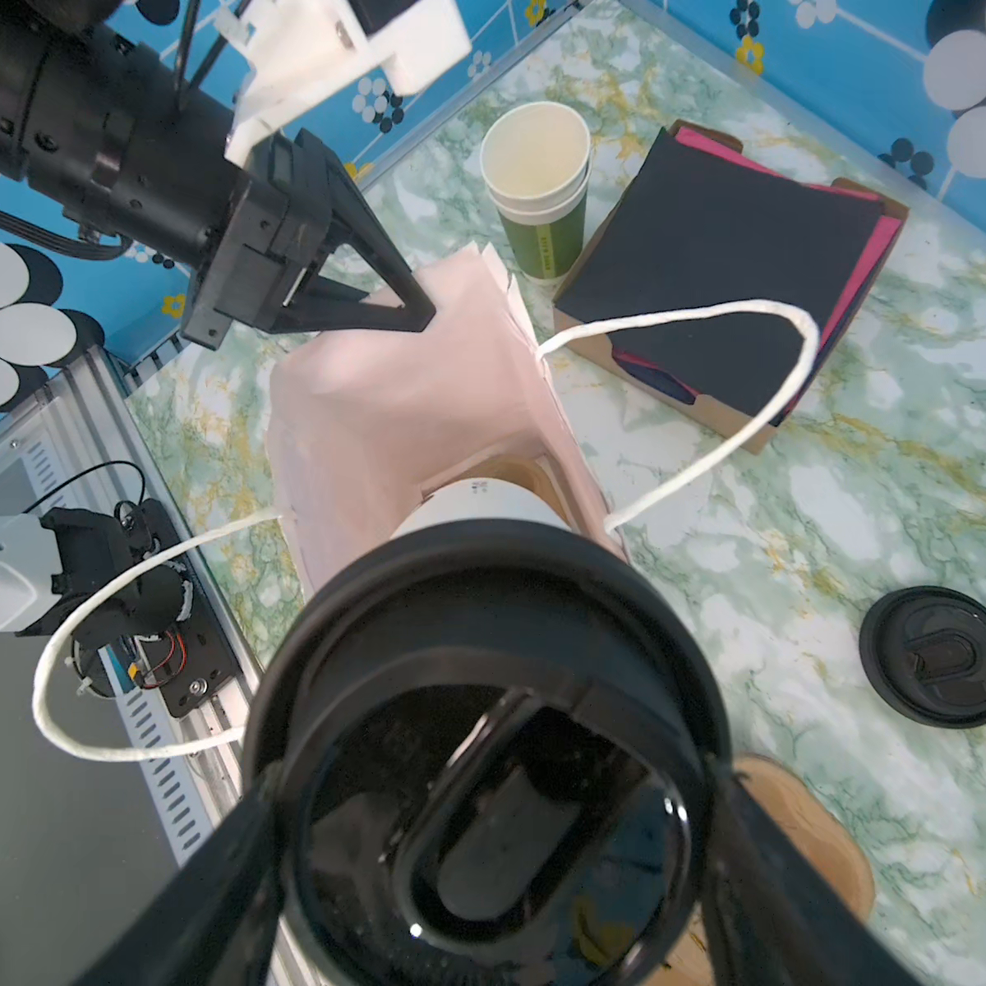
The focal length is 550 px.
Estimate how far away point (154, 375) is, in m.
0.617
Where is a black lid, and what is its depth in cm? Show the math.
Pixel: (937, 648)
Edge pixels: (918, 721), (960, 593)
Span in the image = √((960 − 918)² + (721 − 593)²) = 135 px
Actual span ≈ 8.8 cm
Depth = focal length × actual span / span in the image = 550 × 8.8 / 135 = 35.9 cm
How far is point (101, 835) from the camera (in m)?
0.470
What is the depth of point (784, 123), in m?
0.549
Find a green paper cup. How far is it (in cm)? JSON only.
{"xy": [536, 141], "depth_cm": 45.7}
